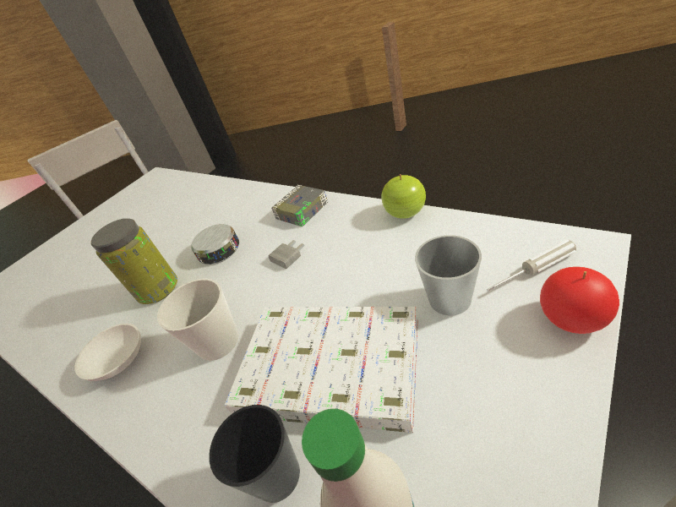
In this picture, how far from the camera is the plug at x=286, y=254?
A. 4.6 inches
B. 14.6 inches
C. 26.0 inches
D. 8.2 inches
C

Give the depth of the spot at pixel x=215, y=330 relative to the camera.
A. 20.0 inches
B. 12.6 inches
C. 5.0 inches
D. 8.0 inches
A

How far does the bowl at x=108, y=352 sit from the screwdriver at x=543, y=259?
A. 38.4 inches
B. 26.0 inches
B

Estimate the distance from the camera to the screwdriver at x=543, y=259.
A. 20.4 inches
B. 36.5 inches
A

